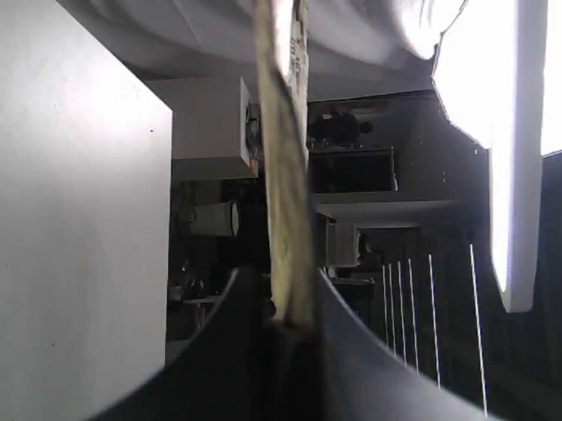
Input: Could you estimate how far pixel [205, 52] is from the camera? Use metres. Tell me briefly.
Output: About 2.49 metres from the camera.
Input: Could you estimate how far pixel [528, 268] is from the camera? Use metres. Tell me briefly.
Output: About 0.21 metres from the camera.
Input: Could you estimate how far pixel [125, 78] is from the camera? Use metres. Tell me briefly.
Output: About 0.69 metres from the camera.
